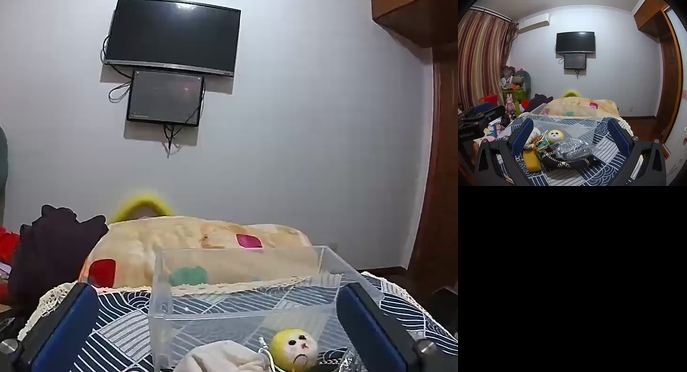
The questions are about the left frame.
- i need the depth for the point at 156,194
Give it in cm.
- about 163 centimeters
- Of the point at 106,43 and the point at 10,323, which has the smaller depth?
- the point at 10,323
- Depth of the point at 118,4 from the viewer? Give it in cm.
- about 134 centimeters
- Tell me how far into the scene the point at 244,157 sits, measured from the camera. Give it in cm.
- about 172 centimeters
- Which is nearer to us in this shot, the point at 106,253 or the point at 226,119?
- the point at 106,253
- Calculate the distance from the point at 106,253 to the point at 10,323. Give it in cm.
- about 32 centimeters
